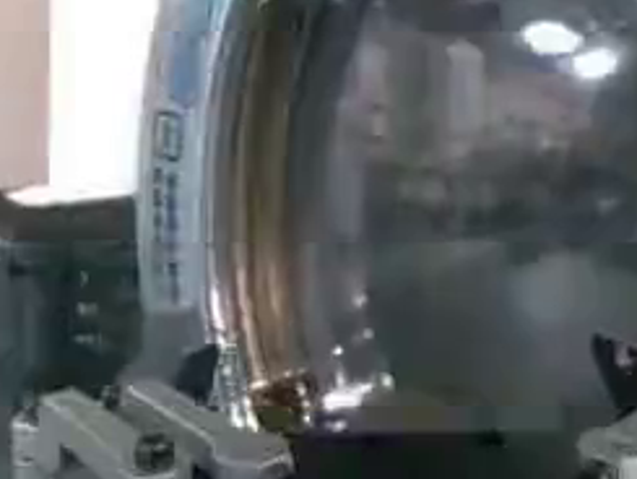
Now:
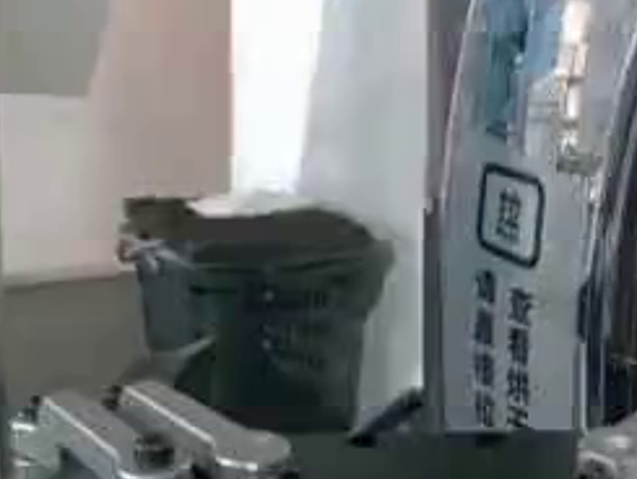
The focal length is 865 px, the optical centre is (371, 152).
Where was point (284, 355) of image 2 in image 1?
[89, 330]
